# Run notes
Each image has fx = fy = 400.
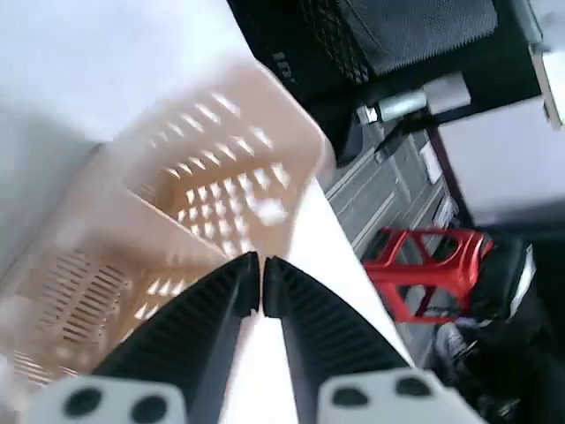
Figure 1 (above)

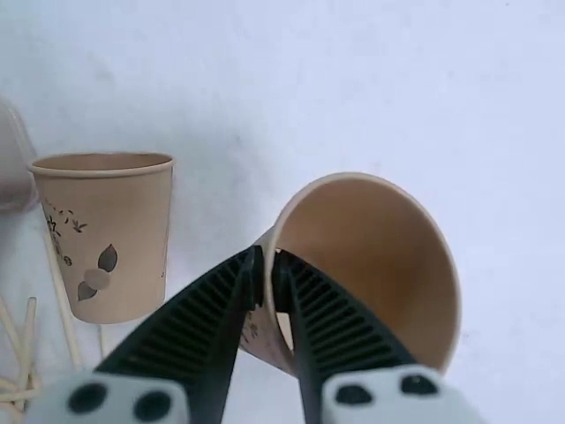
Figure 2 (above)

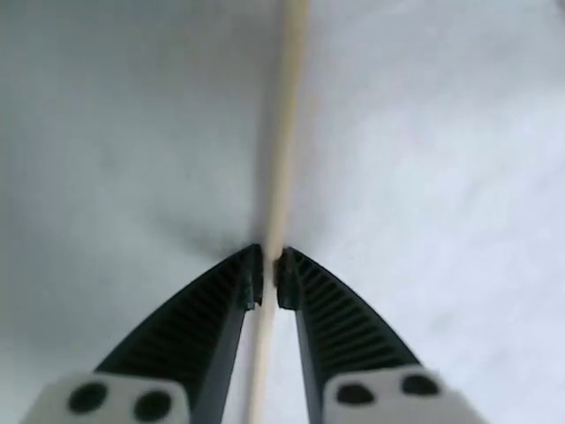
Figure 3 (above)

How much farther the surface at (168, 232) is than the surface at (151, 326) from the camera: 24 mm.
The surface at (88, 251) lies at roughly 121 mm from the camera.
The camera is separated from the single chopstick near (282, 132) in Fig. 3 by 105 mm.
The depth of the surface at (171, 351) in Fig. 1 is 89 mm.
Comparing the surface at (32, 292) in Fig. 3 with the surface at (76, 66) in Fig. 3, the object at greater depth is the surface at (32, 292) in Fig. 3.
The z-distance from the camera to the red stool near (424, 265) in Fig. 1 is 1623 mm.
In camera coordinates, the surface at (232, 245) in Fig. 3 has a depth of 119 mm.
